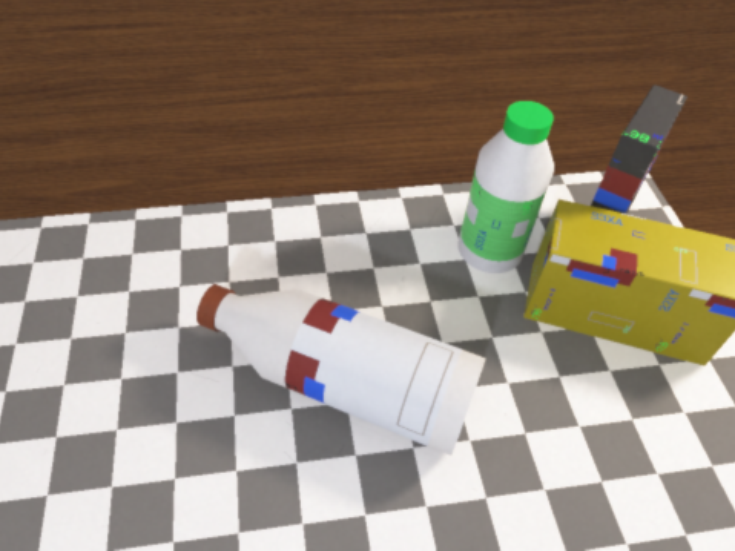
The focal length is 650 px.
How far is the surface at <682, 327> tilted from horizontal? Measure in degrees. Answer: approximately 90 degrees
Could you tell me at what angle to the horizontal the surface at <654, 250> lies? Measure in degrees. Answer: approximately 0 degrees
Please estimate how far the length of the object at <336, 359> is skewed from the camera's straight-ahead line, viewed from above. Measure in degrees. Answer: approximately 71 degrees
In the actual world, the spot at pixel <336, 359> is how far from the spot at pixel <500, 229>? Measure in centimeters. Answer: approximately 16.6 centimeters
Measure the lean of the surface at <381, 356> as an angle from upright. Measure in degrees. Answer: approximately 77 degrees
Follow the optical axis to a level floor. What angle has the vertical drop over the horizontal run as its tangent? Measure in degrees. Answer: approximately 51 degrees
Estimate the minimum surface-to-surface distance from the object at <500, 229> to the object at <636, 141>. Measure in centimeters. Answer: approximately 3.4 centimeters
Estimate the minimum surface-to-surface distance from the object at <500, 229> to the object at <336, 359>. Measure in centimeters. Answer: approximately 10.4 centimeters
